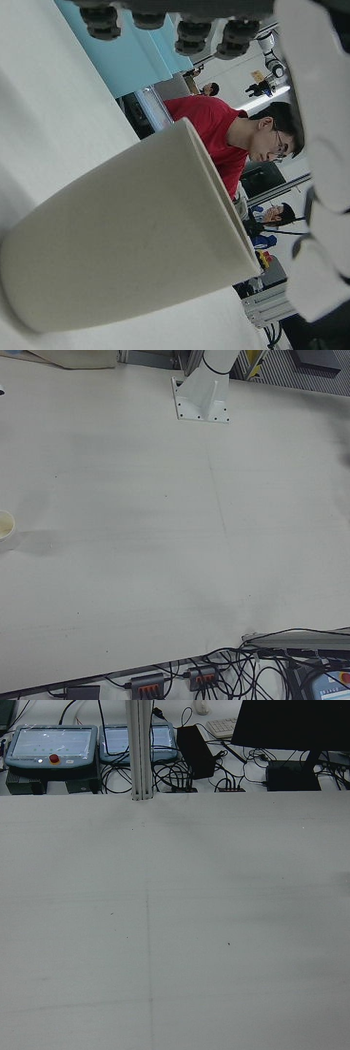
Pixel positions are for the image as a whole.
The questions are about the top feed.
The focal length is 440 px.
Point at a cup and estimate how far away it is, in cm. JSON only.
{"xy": [129, 240], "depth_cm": 17.4}
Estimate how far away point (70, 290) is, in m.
0.183
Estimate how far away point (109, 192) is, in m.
0.184
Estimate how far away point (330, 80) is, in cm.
7.7
